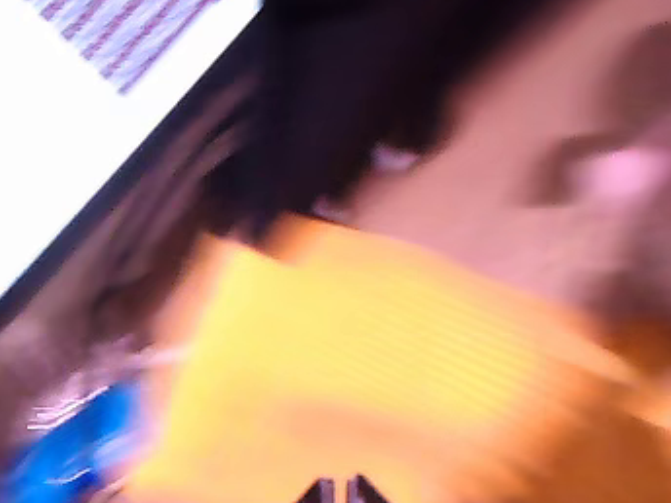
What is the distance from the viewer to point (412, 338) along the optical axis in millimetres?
290

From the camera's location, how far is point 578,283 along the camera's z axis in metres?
0.422

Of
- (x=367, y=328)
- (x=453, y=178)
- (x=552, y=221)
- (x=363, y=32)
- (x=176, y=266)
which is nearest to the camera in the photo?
(x=363, y=32)

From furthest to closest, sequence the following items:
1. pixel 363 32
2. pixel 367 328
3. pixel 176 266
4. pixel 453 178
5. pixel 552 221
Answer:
1. pixel 176 266
2. pixel 453 178
3. pixel 552 221
4. pixel 367 328
5. pixel 363 32

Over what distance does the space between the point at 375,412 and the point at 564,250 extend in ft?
0.621

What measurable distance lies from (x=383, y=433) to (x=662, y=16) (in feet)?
1.057

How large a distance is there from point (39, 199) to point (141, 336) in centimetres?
11.0

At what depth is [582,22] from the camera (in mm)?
532

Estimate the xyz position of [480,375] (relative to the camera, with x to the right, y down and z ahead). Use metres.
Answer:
(0.049, 0.042, 0.299)

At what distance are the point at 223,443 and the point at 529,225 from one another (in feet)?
0.797

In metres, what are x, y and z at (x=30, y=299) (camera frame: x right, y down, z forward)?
(-0.194, 0.030, 0.556)

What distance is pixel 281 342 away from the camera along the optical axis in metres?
0.276

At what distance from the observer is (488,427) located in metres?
0.301

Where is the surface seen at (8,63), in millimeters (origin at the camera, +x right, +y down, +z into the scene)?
(-184, -105, 501)

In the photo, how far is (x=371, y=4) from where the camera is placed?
17.4 cm

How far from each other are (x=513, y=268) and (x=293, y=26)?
0.304m

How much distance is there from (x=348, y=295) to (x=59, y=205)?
1.048ft

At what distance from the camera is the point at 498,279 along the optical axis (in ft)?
1.481

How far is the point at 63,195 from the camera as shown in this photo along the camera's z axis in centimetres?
54.6

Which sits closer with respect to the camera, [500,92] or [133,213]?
[500,92]

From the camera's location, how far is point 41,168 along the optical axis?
532 millimetres

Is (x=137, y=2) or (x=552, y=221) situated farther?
(x=137, y=2)
